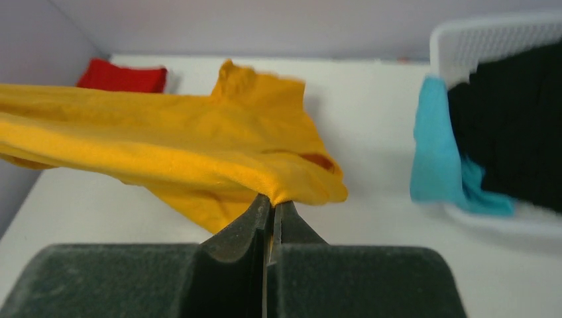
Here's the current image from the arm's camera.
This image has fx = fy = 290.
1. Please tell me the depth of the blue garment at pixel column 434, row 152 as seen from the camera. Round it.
40 cm
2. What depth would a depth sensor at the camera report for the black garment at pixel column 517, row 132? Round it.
42 cm
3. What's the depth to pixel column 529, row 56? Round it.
45 cm
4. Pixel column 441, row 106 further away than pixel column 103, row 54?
no
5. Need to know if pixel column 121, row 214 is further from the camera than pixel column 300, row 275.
yes
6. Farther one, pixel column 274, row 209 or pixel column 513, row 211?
pixel column 513, row 211
